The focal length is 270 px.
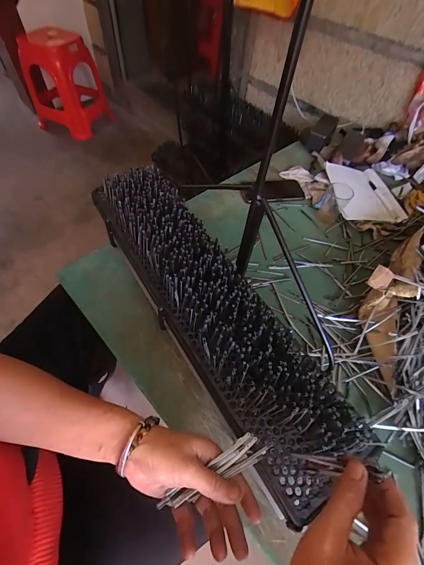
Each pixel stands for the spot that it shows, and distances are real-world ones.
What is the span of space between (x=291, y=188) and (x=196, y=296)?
1.643 feet

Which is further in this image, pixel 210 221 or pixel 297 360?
pixel 210 221

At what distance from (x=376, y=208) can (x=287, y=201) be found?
219 millimetres

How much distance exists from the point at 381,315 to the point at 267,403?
0.966 feet

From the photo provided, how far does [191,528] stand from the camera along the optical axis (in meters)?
0.26

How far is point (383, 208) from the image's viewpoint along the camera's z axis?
0.68 meters

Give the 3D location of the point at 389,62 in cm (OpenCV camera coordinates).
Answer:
(55.9, -69.3, 84.6)

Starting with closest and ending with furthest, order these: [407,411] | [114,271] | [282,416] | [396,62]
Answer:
[282,416] → [407,411] → [114,271] → [396,62]

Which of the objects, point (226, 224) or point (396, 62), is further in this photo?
point (396, 62)

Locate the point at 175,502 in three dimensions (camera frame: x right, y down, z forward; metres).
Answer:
(-0.037, 0.222, 0.271)

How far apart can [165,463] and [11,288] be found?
4.235ft

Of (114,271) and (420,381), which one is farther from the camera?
(114,271)

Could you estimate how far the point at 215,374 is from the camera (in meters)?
0.36

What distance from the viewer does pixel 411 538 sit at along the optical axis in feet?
0.59

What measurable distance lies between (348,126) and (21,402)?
1.09 metres

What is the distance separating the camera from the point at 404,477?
386 mm

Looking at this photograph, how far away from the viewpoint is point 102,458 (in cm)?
27.8

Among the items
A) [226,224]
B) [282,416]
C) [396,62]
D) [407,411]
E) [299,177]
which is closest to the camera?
[282,416]

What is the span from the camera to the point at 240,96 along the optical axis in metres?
1.18

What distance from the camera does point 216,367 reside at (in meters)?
0.36

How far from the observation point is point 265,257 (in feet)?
1.95

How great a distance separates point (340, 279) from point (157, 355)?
15.90 inches

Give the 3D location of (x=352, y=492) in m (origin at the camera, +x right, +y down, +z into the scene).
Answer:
(0.109, 0.164, 0.210)
